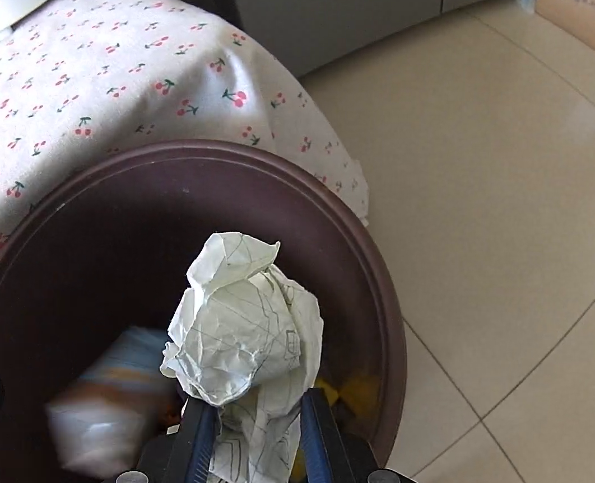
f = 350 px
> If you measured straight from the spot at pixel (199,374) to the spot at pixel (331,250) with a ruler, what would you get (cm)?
I'd say 13.0 cm.
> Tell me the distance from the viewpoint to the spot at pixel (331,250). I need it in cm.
I'd estimate 22.0 cm.
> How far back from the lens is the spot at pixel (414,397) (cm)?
About 41.2 cm from the camera.
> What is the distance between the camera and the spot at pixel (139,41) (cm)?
About 26.4 cm from the camera.
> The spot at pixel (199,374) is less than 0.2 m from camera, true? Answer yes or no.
yes
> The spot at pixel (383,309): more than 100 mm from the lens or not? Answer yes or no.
yes
